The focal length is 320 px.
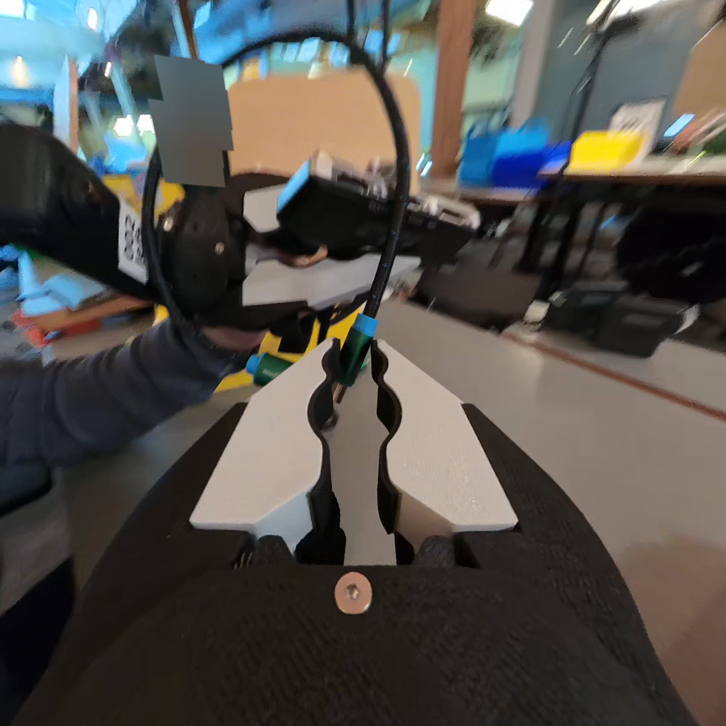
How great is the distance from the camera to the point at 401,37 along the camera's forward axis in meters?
4.17

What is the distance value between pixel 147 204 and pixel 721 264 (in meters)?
2.12

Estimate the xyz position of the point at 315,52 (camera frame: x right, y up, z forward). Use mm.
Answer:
(-526, 3388, 3606)

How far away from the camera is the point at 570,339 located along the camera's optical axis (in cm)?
53.1

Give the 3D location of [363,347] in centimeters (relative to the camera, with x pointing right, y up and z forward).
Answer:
(0.0, 0.7, 14.3)

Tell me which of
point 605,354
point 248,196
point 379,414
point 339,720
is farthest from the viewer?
point 605,354

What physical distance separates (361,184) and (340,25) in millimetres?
5976

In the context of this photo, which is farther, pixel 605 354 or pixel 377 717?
pixel 605 354

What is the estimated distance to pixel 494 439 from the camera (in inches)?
3.29

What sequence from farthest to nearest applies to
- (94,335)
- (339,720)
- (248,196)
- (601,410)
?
(94,335), (601,410), (248,196), (339,720)

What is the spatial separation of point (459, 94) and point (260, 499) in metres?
3.27

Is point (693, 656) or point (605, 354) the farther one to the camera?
point (605, 354)

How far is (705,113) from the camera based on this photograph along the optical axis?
1118mm

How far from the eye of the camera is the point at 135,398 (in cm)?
29.4

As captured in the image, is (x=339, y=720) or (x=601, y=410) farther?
(x=601, y=410)

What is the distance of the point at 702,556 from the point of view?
0.25m

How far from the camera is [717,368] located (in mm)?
456

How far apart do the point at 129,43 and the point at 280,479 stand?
7668 mm

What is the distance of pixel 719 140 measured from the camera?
1308mm

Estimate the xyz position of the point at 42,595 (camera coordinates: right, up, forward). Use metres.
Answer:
(-0.330, -0.239, 0.318)

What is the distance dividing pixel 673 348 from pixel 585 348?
12.8 cm

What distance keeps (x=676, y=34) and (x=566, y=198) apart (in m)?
2.49

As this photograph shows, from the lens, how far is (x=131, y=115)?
4860mm
